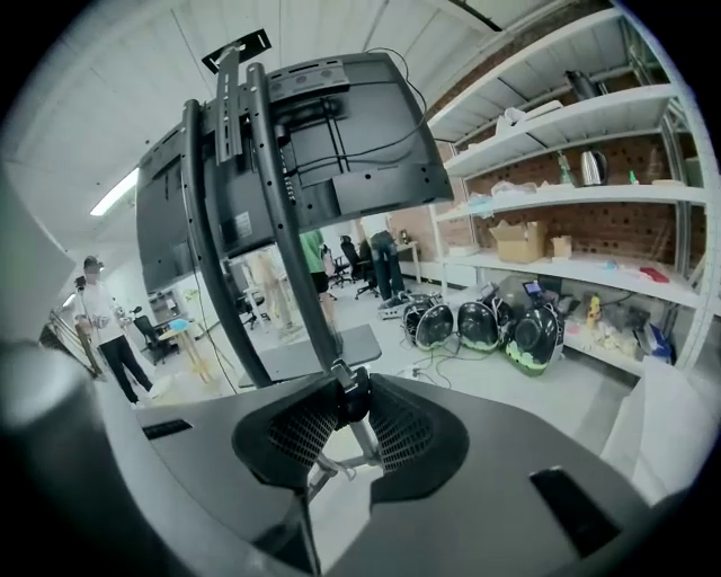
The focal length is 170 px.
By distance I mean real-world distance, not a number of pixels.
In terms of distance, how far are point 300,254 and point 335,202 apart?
6.29 inches

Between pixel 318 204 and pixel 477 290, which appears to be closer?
pixel 318 204

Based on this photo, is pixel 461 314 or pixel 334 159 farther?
pixel 461 314

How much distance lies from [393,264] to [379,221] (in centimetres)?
63.8

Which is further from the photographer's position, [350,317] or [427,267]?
[427,267]

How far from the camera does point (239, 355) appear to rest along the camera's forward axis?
374 mm

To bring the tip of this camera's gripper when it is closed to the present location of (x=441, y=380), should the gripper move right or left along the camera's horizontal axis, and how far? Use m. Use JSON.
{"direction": "right", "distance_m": 0.554}

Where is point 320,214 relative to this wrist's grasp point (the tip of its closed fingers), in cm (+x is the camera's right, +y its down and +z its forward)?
(-8.4, -24.2, 29.1)

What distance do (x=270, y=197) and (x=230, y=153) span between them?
0.204m

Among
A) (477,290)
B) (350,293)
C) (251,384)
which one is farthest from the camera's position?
(350,293)

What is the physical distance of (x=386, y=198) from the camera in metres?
0.377

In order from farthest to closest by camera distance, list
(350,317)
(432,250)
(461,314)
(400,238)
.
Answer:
(400,238)
(432,250)
(350,317)
(461,314)

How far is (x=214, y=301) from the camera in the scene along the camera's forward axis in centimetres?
33.6

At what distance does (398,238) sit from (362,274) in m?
0.951

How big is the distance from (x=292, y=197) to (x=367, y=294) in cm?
279.9

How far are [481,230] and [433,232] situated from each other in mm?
896

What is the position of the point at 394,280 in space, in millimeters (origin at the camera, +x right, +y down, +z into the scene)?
(535, -153, 2373)

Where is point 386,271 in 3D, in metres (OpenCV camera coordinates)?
(0.425, -0.281, 2.385)

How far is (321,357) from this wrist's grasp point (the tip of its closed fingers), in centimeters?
31.6

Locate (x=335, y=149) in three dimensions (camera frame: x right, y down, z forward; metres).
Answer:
(-0.057, -0.373, 0.372)

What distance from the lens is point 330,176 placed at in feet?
1.265

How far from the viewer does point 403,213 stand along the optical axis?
9.857ft

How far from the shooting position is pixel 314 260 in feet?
5.868

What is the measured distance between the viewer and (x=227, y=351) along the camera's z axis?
2.070 meters

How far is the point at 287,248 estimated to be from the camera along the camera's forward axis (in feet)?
1.064

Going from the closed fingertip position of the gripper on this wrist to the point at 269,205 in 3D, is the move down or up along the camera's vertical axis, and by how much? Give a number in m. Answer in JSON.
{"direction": "up", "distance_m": 0.223}

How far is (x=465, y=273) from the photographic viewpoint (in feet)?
6.790
